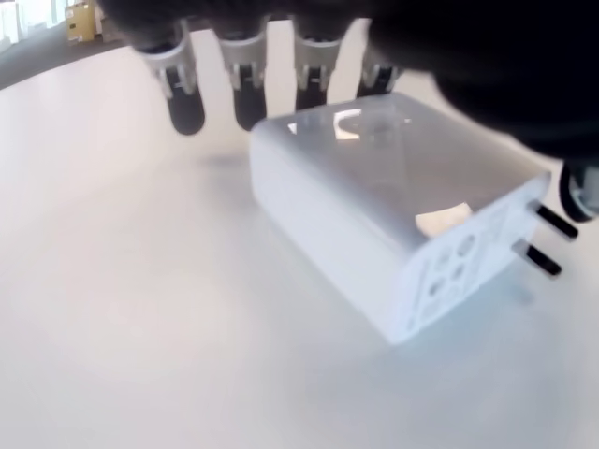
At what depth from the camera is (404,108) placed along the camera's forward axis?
129mm

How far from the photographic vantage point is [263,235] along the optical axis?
0.133 m

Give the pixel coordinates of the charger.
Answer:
[374, 206]
